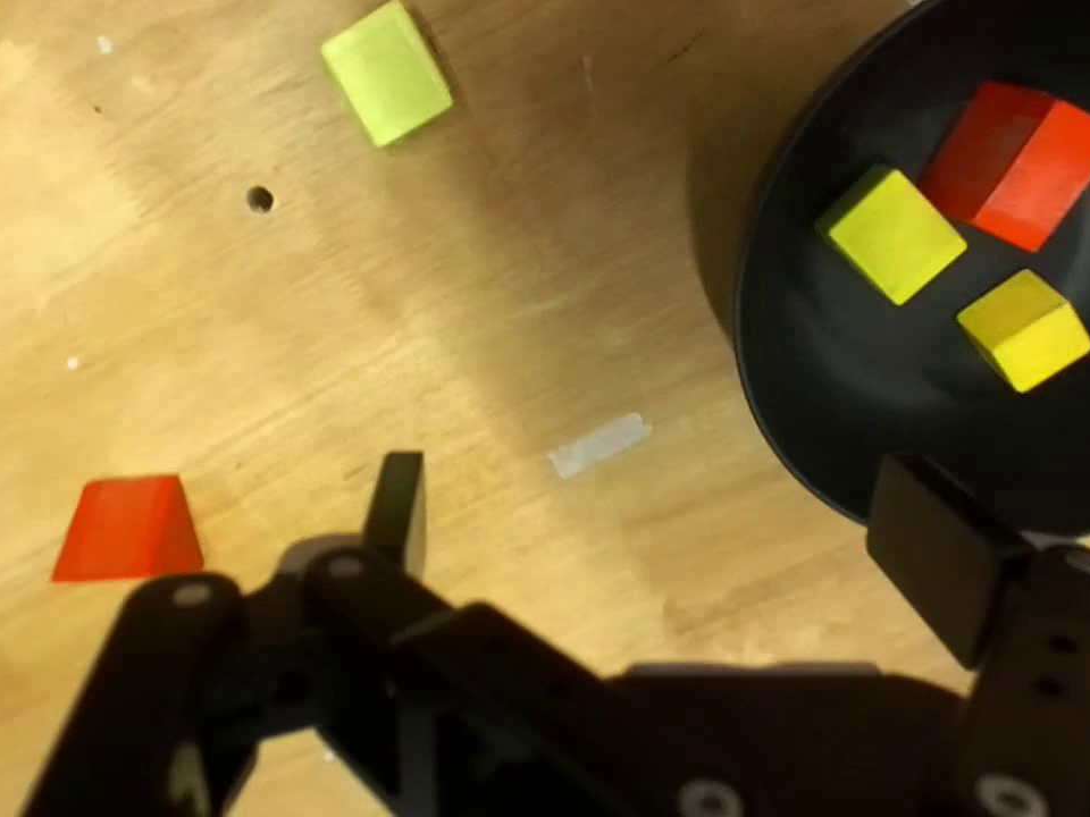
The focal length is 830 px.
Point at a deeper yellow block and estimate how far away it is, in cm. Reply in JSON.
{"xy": [1025, 335], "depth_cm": 28.0}
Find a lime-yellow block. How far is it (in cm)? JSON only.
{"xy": [895, 239], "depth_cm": 26.8}
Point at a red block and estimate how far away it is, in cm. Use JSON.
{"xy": [1045, 177], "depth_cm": 24.9}
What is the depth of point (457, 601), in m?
0.36
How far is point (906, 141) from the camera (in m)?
0.28
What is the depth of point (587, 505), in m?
0.34
